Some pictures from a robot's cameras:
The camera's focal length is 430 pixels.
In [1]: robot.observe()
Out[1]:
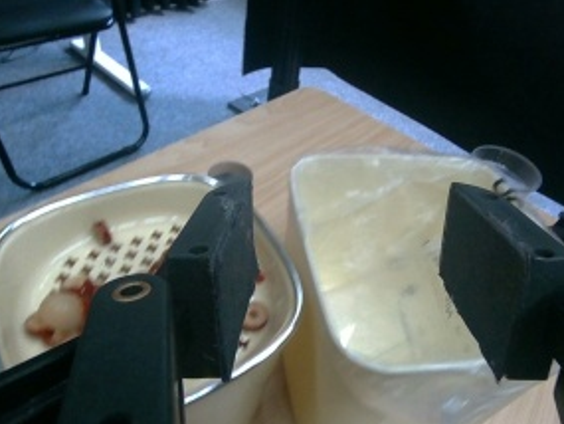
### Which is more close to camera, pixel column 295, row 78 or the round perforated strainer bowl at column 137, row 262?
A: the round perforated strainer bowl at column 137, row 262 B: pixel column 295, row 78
A

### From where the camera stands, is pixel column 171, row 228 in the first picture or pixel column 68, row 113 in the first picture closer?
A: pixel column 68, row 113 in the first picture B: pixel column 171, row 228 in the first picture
B

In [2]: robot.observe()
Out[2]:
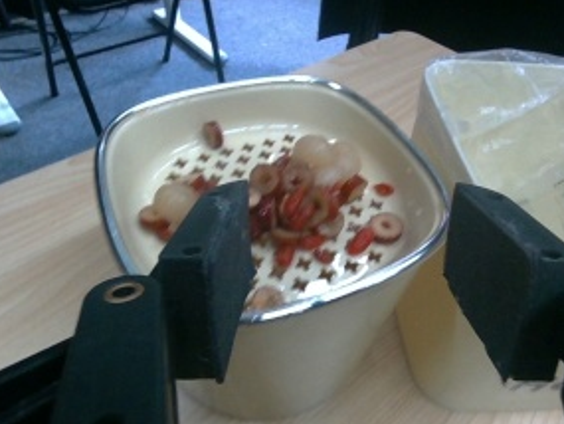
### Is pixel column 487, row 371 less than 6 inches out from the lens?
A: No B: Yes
A

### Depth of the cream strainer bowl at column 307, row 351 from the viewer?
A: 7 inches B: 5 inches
A

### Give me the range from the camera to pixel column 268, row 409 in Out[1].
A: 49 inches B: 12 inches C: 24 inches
B

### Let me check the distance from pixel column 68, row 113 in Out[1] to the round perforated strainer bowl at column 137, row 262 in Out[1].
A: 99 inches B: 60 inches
B

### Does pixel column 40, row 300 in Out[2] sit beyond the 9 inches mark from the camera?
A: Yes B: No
A

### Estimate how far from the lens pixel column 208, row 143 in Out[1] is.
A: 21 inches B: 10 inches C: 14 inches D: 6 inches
A

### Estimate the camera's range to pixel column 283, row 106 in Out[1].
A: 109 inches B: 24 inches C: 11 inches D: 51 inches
B

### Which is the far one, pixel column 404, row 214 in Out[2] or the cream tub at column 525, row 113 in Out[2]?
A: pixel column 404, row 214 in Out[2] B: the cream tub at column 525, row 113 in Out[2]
B

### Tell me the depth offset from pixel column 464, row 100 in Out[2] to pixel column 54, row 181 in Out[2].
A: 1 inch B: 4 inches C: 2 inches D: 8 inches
B

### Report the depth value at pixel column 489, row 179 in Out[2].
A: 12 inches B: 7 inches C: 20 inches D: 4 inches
A

